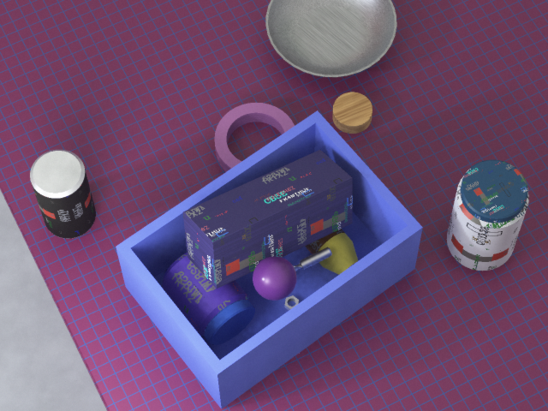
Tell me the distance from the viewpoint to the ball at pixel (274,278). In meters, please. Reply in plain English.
The camera sees the ball at pixel (274,278) at a depth of 1.71 m.
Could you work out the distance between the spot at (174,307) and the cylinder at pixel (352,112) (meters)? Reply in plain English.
The estimated distance from the cylinder at pixel (352,112) to the spot at (174,307) is 0.39 m.
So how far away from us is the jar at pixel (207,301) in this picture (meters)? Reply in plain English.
Relative to the camera, the jar at pixel (207,301) sits at a depth of 1.75 m.
